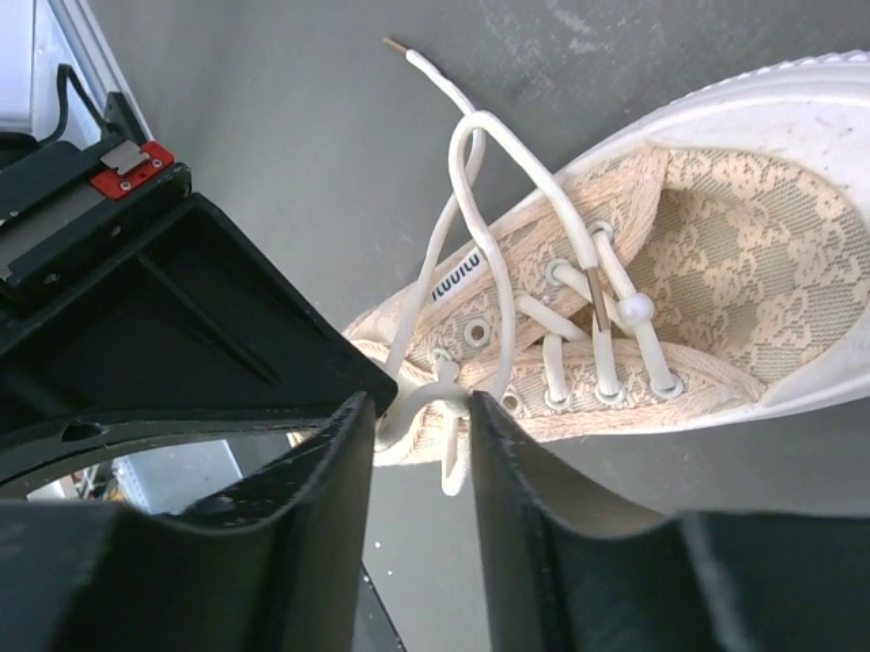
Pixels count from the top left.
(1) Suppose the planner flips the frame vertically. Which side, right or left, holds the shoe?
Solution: right
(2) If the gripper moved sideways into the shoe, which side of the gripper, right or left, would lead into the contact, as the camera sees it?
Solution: right
